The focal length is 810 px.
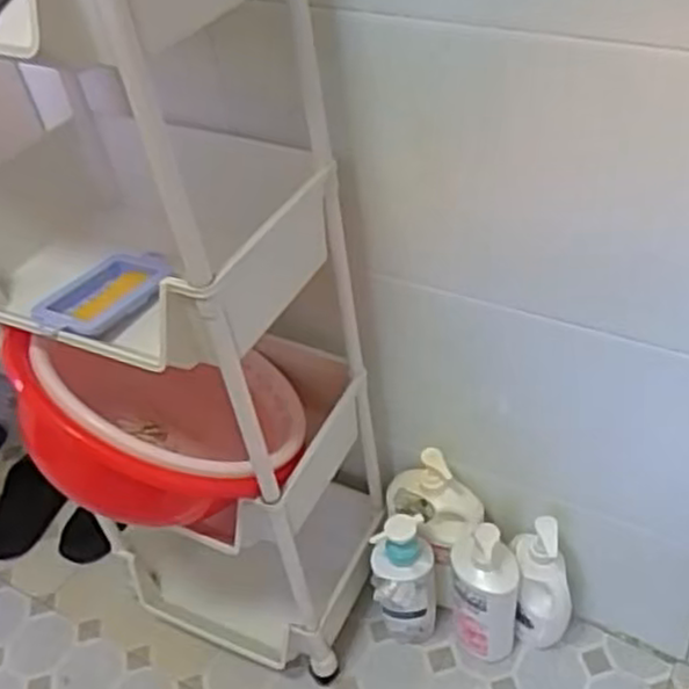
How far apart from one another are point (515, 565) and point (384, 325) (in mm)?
342

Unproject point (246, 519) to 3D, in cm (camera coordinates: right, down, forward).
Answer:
(-10.2, 19.2, 89.0)

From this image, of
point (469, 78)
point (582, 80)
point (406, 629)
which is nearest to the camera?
point (582, 80)

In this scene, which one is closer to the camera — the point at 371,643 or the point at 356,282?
the point at 356,282

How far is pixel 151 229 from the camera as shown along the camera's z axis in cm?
97.6

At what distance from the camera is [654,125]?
0.644 m

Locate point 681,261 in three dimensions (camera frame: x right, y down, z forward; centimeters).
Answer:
(31.5, -7.6, 72.0)

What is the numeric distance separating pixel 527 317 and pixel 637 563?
388mm

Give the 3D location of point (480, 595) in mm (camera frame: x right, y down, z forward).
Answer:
(177, 321, 1005)

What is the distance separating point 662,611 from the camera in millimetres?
1016

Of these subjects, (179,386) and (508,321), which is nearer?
(508,321)

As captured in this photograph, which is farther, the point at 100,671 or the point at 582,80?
the point at 100,671

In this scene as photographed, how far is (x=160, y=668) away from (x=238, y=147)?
746 millimetres

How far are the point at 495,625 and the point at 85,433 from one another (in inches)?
23.08

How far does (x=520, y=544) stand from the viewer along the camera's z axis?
3.311 ft

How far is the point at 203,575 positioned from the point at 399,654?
308 millimetres

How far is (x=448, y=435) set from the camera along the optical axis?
3.409 feet

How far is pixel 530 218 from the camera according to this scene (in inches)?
30.95

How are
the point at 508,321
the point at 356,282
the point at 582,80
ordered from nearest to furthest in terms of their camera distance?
the point at 582,80, the point at 508,321, the point at 356,282

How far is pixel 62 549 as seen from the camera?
1.313m

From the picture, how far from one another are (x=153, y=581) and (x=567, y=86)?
906mm

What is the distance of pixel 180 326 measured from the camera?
705mm

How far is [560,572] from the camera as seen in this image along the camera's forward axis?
100.4cm
